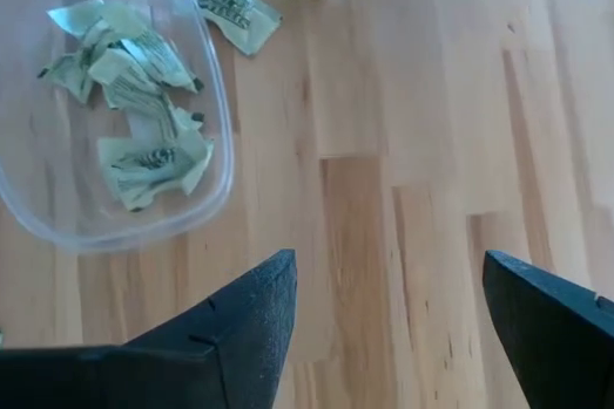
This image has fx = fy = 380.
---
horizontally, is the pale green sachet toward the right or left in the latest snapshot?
left
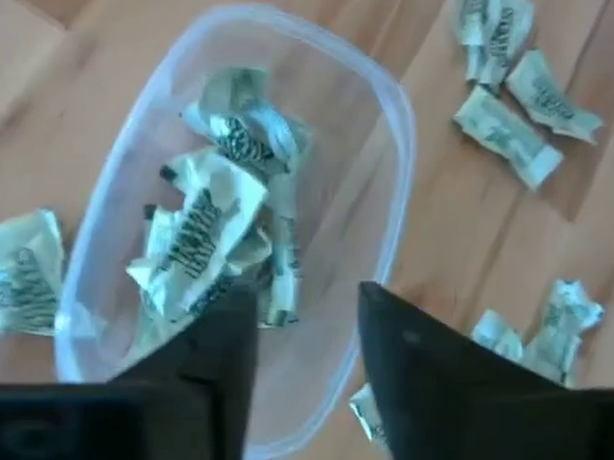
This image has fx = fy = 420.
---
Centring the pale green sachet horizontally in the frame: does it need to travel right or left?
left
